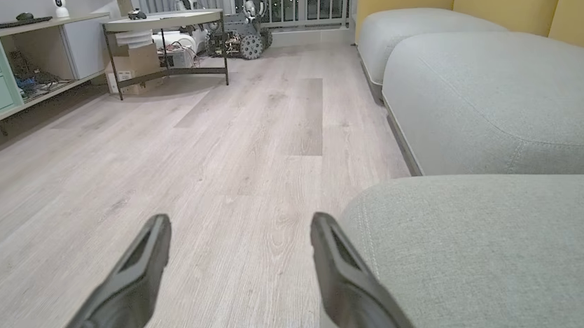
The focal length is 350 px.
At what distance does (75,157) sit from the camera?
139.4cm

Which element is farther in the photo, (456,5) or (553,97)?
(456,5)

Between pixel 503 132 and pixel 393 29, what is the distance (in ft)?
4.098

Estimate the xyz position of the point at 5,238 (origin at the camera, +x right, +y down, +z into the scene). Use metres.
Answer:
(-0.847, 0.224, 0.922)

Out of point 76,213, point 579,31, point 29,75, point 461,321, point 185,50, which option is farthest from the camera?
point 185,50

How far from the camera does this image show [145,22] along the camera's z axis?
79.28 inches

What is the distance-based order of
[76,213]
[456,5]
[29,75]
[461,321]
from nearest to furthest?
1. [461,321]
2. [76,213]
3. [29,75]
4. [456,5]

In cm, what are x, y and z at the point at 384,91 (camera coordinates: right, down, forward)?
(39.5, -31.0, 159.8)

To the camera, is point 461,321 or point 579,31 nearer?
point 461,321

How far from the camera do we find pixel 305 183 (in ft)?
3.860

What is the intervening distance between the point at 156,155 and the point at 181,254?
652 millimetres

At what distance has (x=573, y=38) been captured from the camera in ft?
4.476

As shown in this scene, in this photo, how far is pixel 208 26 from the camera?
328.3cm

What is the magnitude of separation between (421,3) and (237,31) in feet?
4.777

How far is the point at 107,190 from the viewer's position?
1.151 m

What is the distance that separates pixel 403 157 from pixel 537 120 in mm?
647

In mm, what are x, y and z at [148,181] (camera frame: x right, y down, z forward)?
(-512, 64, 1202)

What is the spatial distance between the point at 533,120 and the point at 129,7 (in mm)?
2763

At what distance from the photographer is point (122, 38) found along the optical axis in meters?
2.058

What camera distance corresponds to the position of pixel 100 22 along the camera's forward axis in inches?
82.16

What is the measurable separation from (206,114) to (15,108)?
927 millimetres

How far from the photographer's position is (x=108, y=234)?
3.089 ft
